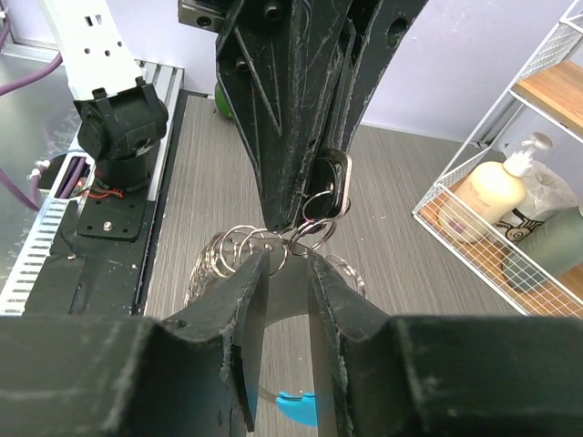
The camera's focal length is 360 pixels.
Please identify which of pixel (467, 158) and pixel (551, 280) is nearest the camera.
pixel (551, 280)
Along the viewing direction, how far away is pixel (15, 289)?
36.5 centimeters
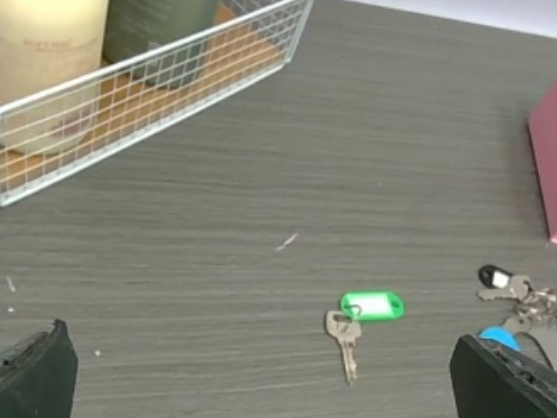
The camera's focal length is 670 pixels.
Please identify which of pixel (70, 114) and pixel (501, 361) is nearest the camera.
pixel (501, 361)
Along the viewing direction, how far away is pixel (39, 376)?
12.5 centimeters
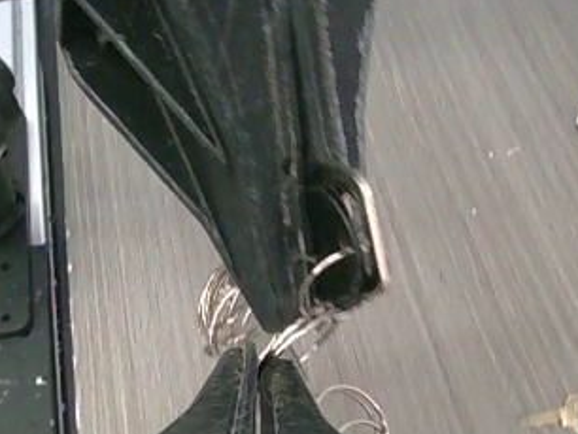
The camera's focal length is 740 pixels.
Please identify which of pixel (63, 17) and pixel (218, 36) is nearest the camera.
pixel (218, 36)
Along the viewing direction, how far away is pixel (237, 374)?
12.4 centimeters
